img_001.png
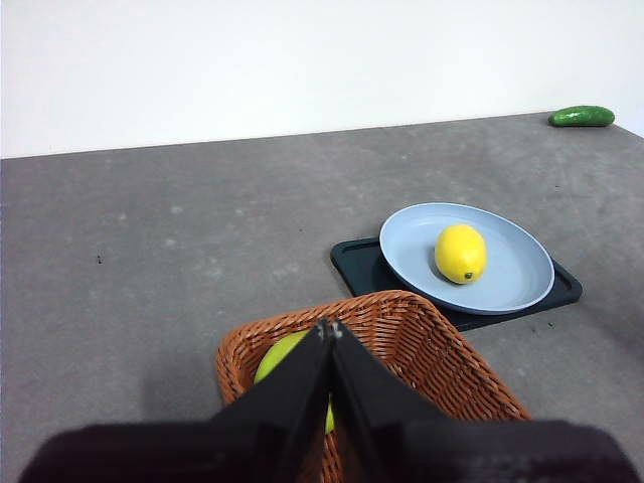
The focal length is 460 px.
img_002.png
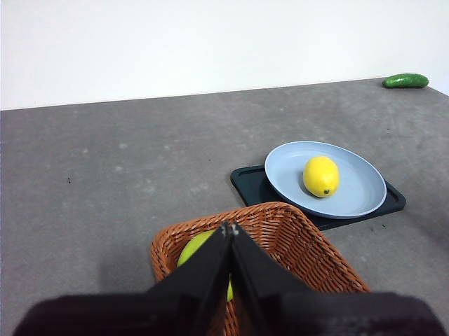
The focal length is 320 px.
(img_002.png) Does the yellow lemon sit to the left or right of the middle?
right

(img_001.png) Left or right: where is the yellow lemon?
right

